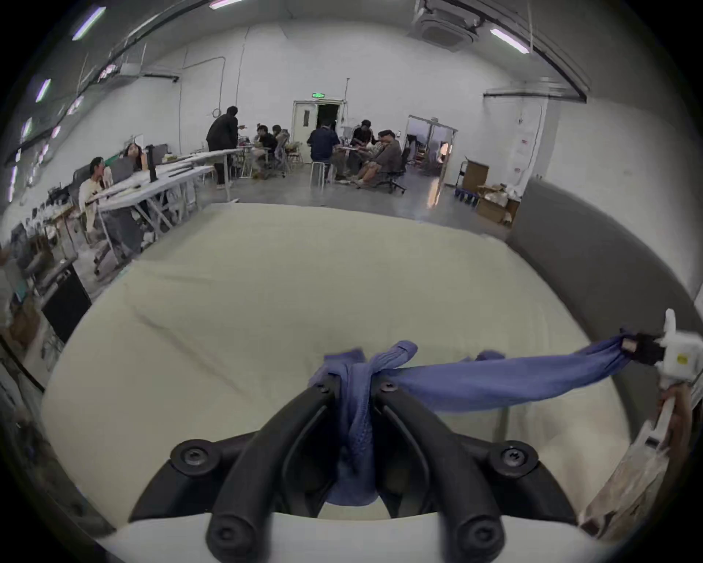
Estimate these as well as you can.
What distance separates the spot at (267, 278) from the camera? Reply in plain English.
About 58.4 cm.
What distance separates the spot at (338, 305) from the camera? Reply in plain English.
About 53.5 cm.
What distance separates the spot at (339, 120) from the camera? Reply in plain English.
About 502.2 cm.
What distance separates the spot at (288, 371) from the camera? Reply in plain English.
About 37.1 cm.
